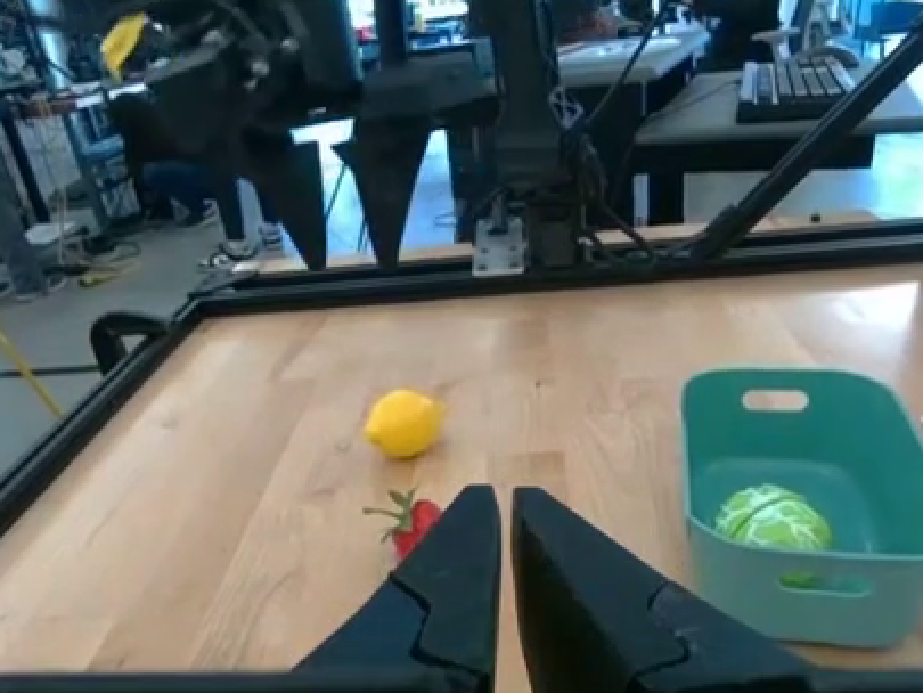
What is the distance between the camera and the lemon @ (x=406, y=416)? Round it. Spell it out. Forty-six centimetres.
width check, the lemon @ (x=406, y=416) vs 3 centimetres: is it wider Yes.
Give me the range from the camera to the teal container @ (x=807, y=431). Round it. Spell it out. Forty-one centimetres.
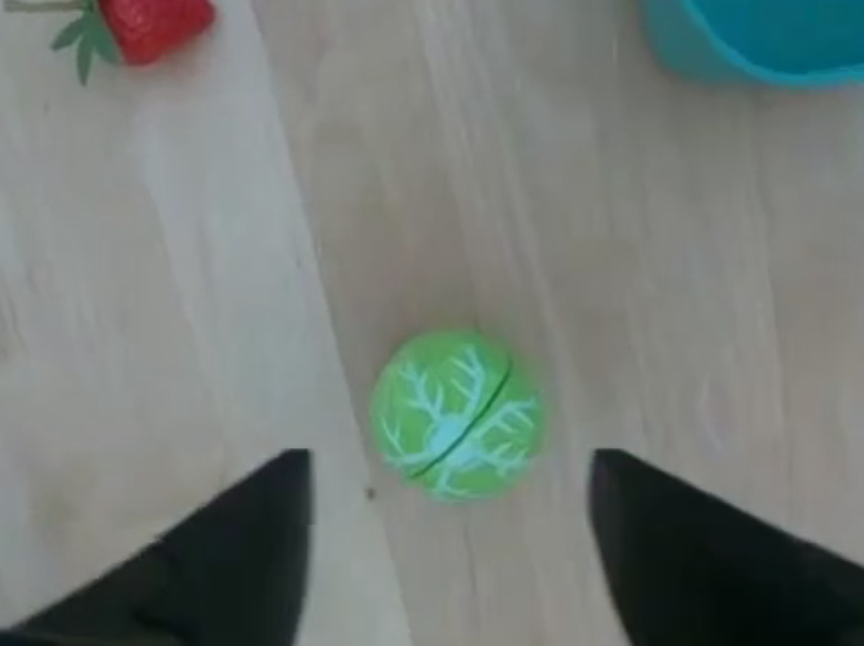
What is the distance between the camera and the green ball @ (x=458, y=409)? Round it. Spell it out. Twenty centimetres.
width check, the green ball @ (x=458, y=409) vs 1.9 centimetres: is it wider Yes.
Give me the range from the camera to the red strawberry @ (x=144, y=7). Round it. Spell it out. Twenty centimetres.
